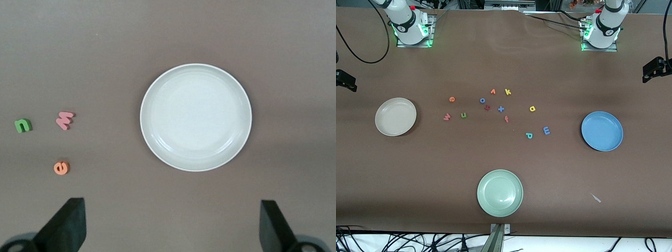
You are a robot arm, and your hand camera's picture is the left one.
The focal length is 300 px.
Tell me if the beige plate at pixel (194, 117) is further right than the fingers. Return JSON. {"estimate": true}
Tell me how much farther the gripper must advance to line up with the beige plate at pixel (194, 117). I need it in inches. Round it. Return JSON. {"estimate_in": 15}
